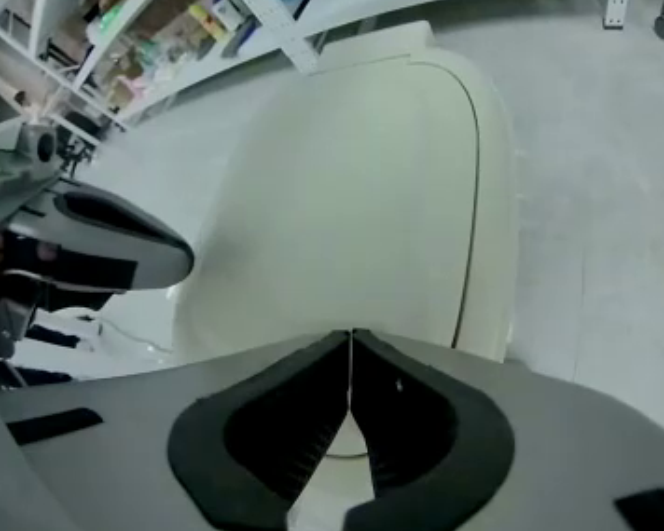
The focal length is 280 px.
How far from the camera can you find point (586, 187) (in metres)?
0.400

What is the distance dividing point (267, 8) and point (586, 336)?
1133mm

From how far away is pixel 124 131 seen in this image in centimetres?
206.9

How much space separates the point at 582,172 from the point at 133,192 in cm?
198.1

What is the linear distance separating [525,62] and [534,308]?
23.11 inches

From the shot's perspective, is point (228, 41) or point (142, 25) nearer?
point (228, 41)

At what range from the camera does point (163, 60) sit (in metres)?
1.180

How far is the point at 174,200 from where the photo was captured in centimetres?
112.9

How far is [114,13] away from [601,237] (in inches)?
75.49

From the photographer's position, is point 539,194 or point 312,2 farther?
point 312,2

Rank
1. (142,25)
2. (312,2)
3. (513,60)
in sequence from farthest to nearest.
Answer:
(142,25), (312,2), (513,60)

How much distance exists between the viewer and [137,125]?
189.1cm

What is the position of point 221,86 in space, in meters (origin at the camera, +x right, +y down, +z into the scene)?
(-0.616, -0.928, 1.250)

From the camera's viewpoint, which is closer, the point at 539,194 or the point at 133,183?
the point at 539,194

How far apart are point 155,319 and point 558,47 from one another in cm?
144.6

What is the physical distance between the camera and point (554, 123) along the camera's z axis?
441 mm

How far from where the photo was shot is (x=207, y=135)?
3.756 ft

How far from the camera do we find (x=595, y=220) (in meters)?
0.387

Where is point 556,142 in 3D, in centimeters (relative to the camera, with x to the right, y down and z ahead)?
(46.1, -22.7, 43.7)

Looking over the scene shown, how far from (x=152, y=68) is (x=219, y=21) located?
0.769m

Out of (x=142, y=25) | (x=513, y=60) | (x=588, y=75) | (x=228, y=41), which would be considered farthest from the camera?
(x=142, y=25)

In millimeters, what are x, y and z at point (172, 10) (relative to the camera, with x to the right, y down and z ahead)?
(-925, -1342, 1027)

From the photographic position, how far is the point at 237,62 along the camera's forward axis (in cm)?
89.3
